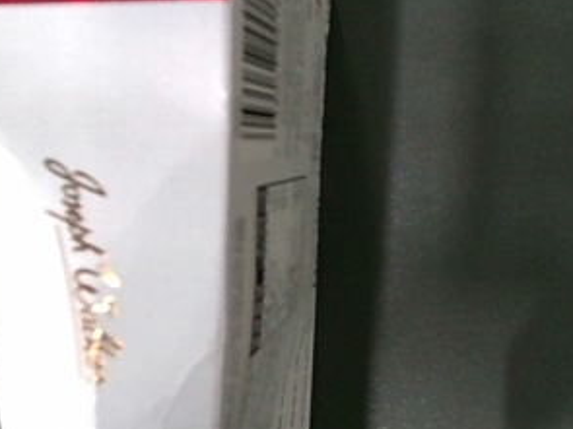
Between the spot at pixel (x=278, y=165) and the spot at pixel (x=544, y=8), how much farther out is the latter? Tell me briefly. Close to 31 millimetres.
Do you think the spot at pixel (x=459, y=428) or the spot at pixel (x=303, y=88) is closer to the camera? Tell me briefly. It's the spot at pixel (x=303, y=88).
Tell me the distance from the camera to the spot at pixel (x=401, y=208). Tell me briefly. 172 millimetres.
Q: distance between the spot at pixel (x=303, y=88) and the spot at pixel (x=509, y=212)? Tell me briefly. 55 millimetres
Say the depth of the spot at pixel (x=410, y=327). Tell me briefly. Approximately 174 millimetres.
